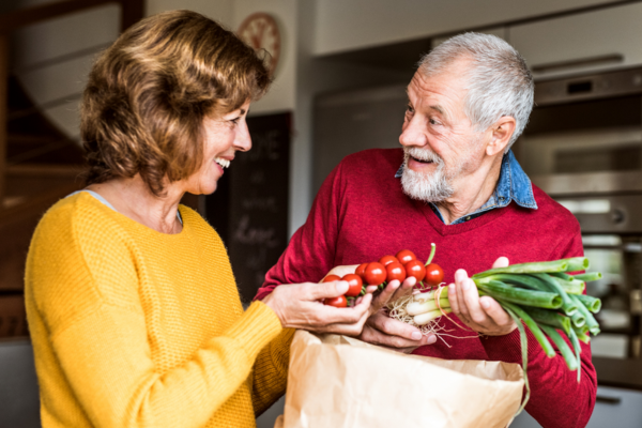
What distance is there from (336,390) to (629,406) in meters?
1.62

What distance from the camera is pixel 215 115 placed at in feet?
3.79

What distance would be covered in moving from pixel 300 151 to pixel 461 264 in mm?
2415

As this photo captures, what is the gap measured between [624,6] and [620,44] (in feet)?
0.49

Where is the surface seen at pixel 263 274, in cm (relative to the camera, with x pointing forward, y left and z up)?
(370, 34, -36)

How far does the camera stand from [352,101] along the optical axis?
361 cm

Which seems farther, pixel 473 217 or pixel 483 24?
pixel 483 24

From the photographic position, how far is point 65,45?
5090mm

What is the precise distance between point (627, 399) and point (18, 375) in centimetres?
193

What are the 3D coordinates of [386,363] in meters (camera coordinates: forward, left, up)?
(0.98, -0.10, -0.23)

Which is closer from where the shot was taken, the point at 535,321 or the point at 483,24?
the point at 535,321

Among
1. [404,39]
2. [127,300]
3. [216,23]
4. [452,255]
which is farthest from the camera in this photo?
[404,39]

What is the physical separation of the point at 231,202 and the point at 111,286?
2863 mm

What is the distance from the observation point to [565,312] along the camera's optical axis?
999mm

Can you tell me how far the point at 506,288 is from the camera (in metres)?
1.07

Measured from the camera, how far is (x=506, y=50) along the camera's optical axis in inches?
59.9

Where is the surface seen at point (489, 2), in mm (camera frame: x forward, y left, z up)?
(3051, -819, 1026)

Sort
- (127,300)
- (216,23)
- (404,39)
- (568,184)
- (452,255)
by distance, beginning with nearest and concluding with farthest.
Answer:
(127,300), (216,23), (452,255), (568,184), (404,39)

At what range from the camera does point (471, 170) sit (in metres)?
1.52

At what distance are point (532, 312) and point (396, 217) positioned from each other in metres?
0.55

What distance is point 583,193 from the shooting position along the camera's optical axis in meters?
2.74

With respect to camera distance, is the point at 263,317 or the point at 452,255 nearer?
the point at 263,317

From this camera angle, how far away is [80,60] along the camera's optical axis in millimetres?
4895
